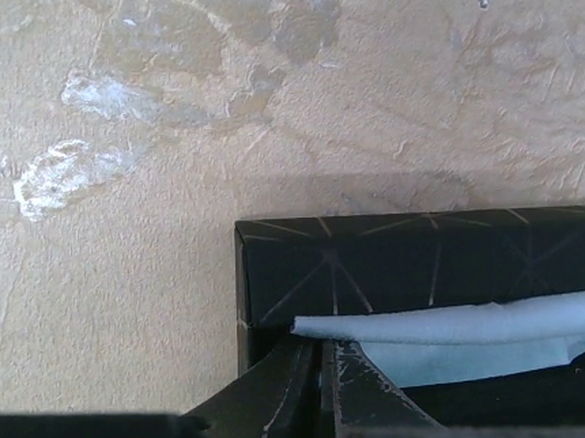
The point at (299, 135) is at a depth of 14.3 cm.
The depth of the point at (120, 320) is 14.2 cm.
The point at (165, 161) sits 13.7 cm from the camera.
